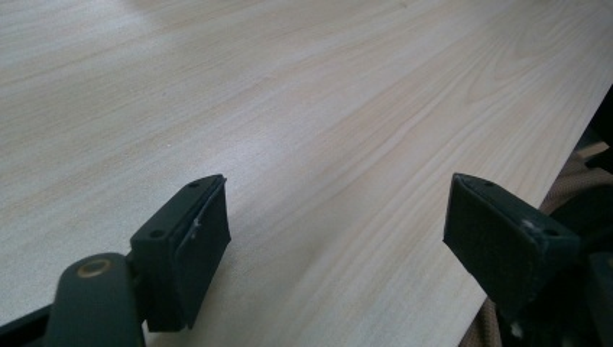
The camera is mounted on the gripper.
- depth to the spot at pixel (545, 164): 20 centimeters
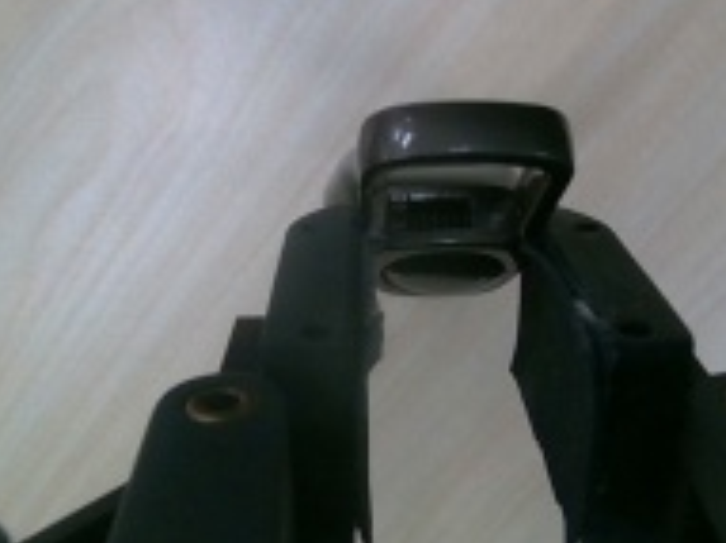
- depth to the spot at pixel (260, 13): 22 centimeters
